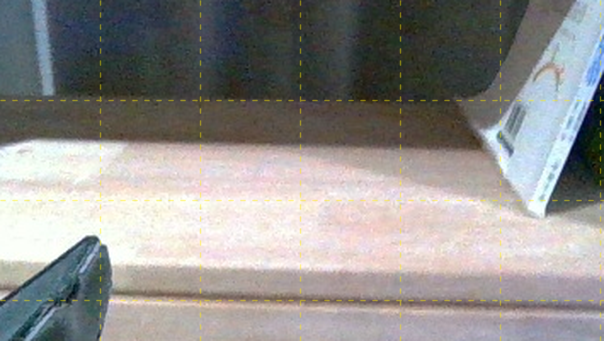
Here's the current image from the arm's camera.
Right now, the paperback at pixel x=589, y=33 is 12 inches from the gripper tips.
